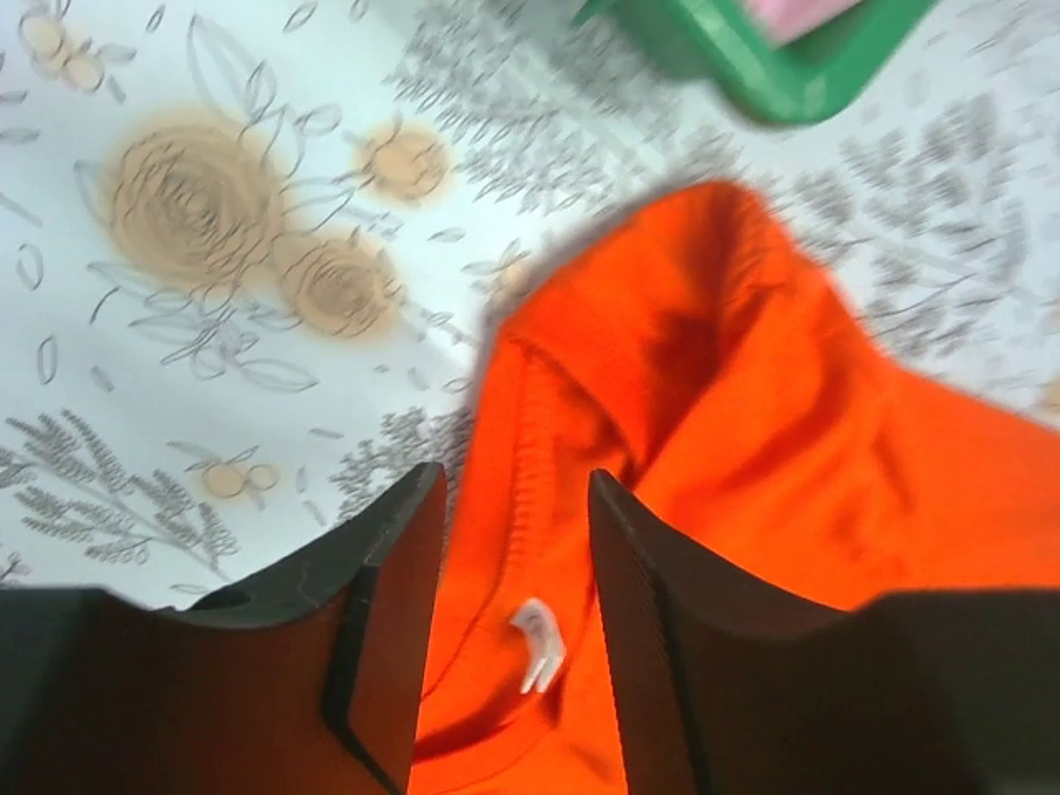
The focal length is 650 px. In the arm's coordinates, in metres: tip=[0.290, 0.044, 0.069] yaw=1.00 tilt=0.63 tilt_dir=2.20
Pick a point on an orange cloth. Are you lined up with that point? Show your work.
Orange cloth: pixel (693, 363)
Spot straight below the gripper: (465, 407)
Offset right in the picture ≈ 0.067 m
Offset up in the picture ≈ 0.014 m
Picture right, in the arm's axes = (cos(yaw), sin(yaw)) = (cos(1.00), sin(1.00)) = (0.540, 0.841)
Picture up, in the arm's axes = (-sin(yaw), cos(yaw)) = (-0.841, 0.540)
Move = offset right * picture right + offset up * picture up = 0.067 * (0.540, 0.841) + 0.014 * (-0.841, 0.540) = (0.024, 0.064) m
Goal = tip + move = (0.290, 0.044) + (0.024, 0.064) = (0.314, 0.108) m
Distance to move = sqrt(0.024^2 + 0.064^2) = 0.068 m
Lined up (within 0.02 m)? 0.068 >= 0.02, so no
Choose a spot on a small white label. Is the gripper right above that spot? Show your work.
Small white label: pixel (535, 620)
Spot straight below the gripper: (465, 407)
Offset right in the picture ≈ 0.018 m
Offset up in the picture ≈ -0.069 m
Picture right, in the arm's axes = (cos(yaw), sin(yaw)) = (cos(1.00), sin(1.00)) = (0.540, 0.841)
Picture up, in the arm's axes = (-sin(yaw), cos(yaw)) = (-0.841, 0.540)
Move = offset right * picture right + offset up * picture up = 0.018 * (0.540, 0.841) + (-0.069) * (-0.841, 0.540) = (0.068, -0.022) m
Goal = tip + move = (0.290, 0.044) + (0.068, -0.022) = (0.358, 0.022) m
Distance to move = sqrt(0.068^2 + (-0.022)^2) = 0.071 m
Lined up (within 0.02 m)? 0.071 >= 0.02, so no
